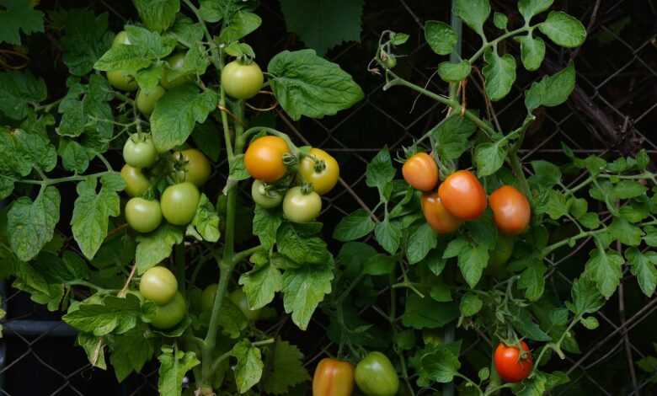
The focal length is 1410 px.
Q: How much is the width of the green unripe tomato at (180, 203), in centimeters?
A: 5.1
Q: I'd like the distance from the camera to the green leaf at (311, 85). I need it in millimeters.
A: 1603
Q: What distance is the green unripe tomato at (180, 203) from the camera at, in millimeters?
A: 1613
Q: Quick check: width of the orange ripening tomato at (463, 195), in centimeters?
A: 5.6
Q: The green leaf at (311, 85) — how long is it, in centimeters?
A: 11.0
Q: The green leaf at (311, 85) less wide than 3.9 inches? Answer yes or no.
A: yes
